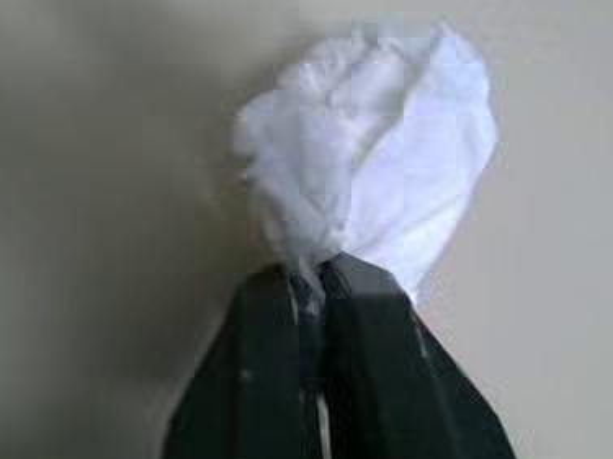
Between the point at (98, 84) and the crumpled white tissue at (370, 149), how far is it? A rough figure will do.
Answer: In the real scene, the crumpled white tissue at (370, 149) and the point at (98, 84) are separated by 2 inches, point to point.
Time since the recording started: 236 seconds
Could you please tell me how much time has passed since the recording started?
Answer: 236 seconds
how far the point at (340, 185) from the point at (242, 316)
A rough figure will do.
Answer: The direct distance between the point at (340, 185) and the point at (242, 316) works out to 1 inch.
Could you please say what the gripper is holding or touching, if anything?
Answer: A crumpled white tissue
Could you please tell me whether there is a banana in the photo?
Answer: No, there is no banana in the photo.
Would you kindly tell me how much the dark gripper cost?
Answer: I'm sorry, but I can't tell its price from the photo.
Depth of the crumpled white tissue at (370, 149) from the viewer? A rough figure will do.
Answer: Seen from the camera, the crumpled white tissue at (370, 149) lies at a depth of 4 inches.
